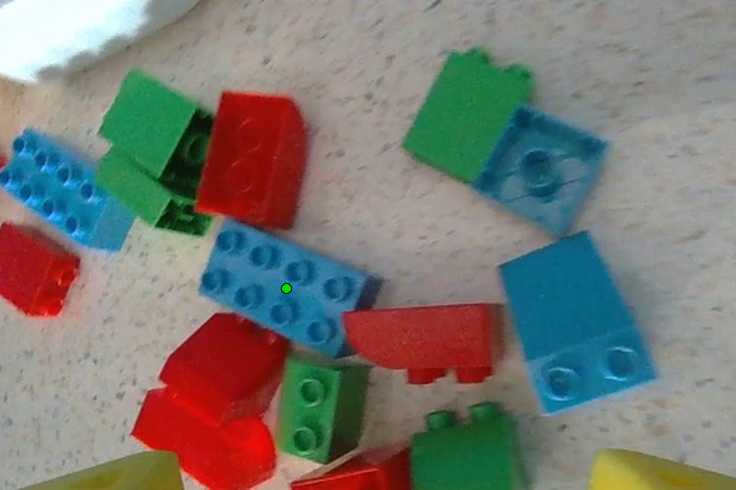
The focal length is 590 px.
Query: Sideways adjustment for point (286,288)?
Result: Left by 3.4 cm
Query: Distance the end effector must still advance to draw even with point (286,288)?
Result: 11.8 cm
